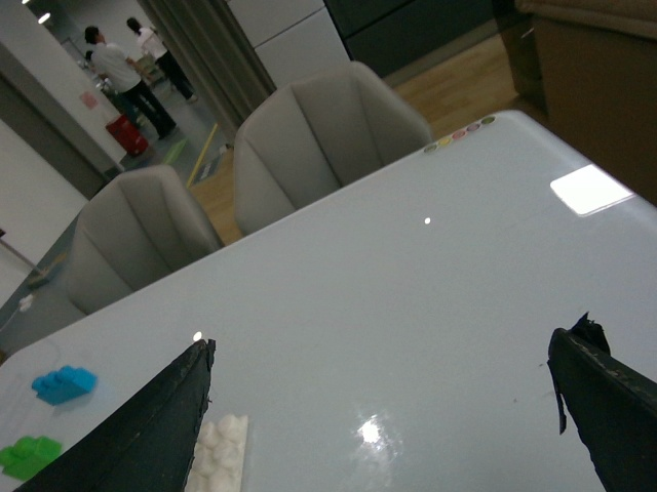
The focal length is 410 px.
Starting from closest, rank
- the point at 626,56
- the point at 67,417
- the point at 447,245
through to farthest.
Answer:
the point at 447,245
the point at 67,417
the point at 626,56

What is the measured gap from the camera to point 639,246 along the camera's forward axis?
1.423 ft

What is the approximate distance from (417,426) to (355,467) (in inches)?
2.92

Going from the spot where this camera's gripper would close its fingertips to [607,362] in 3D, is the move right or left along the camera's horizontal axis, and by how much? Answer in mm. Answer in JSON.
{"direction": "right", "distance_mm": 49}

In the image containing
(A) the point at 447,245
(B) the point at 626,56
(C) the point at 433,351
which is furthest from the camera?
(B) the point at 626,56

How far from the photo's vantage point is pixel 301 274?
687 mm

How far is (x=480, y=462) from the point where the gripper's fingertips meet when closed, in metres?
0.332

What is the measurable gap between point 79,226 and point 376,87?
2.895ft

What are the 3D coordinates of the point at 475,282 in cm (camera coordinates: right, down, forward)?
(18.2, 3.9, 50.6)

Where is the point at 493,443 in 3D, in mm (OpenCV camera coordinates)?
(148, 174, 365)

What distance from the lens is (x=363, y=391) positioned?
0.467m

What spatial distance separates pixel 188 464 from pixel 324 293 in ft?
1.756

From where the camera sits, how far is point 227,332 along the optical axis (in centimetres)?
66.8

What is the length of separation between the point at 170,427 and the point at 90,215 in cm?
121.0

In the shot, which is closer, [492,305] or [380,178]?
[492,305]

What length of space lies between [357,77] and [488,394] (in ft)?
2.353

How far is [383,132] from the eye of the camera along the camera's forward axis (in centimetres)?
88.1

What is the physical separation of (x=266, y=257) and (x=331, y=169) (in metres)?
0.319

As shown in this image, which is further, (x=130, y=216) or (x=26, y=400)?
(x=130, y=216)

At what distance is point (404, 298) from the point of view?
0.541 meters

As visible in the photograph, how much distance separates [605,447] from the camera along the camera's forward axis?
0.082m

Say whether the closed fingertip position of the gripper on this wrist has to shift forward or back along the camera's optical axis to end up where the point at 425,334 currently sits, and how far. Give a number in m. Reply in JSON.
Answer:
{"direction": "forward", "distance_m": 0.385}

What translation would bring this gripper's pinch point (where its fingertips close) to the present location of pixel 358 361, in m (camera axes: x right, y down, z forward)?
(0.028, 0.113, 0.401)

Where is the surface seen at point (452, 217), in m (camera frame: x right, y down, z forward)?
(0.184, -0.050, 0.611)

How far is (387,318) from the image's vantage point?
1.743ft

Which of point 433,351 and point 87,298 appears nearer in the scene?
point 433,351

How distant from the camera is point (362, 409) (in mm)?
451
